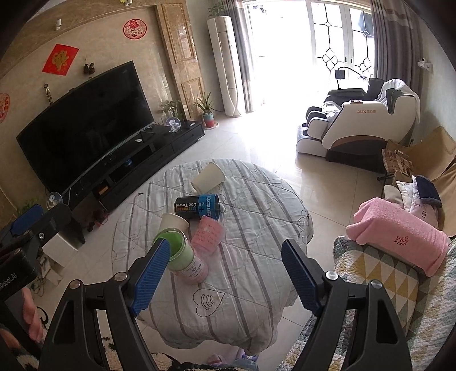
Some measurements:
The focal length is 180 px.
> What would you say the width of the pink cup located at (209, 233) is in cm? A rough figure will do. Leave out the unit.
6
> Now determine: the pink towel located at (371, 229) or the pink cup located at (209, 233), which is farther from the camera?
pink towel
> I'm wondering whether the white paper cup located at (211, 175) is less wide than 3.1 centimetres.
Nope
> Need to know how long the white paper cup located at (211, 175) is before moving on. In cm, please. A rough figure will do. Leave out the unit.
9
